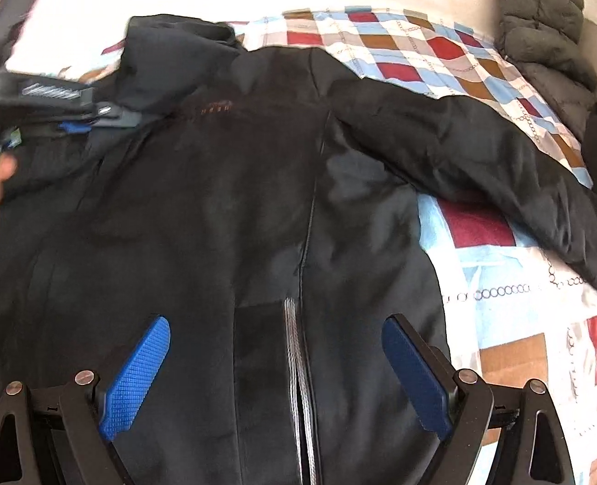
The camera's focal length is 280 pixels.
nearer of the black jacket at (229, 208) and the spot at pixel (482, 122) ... The black jacket at (229, 208)
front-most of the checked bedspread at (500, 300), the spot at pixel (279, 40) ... The checked bedspread at (500, 300)
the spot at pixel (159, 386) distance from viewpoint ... 11.1 centimetres
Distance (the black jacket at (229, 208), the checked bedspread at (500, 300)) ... 21.0 centimetres
